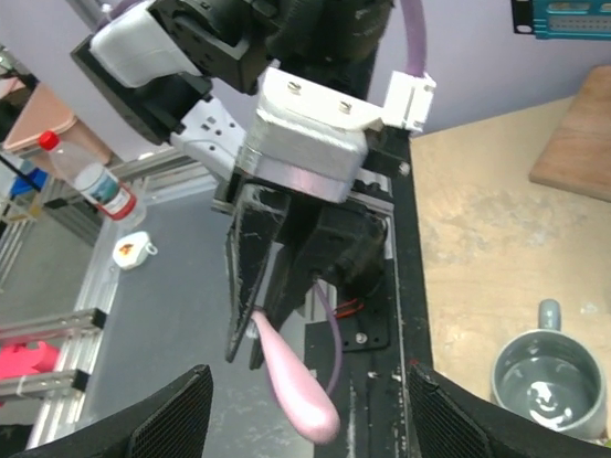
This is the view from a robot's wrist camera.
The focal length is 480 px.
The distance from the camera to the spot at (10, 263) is 254.8 centimetres.
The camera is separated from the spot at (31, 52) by 93.1 centimetres.
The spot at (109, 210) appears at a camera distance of 89.3 centimetres.
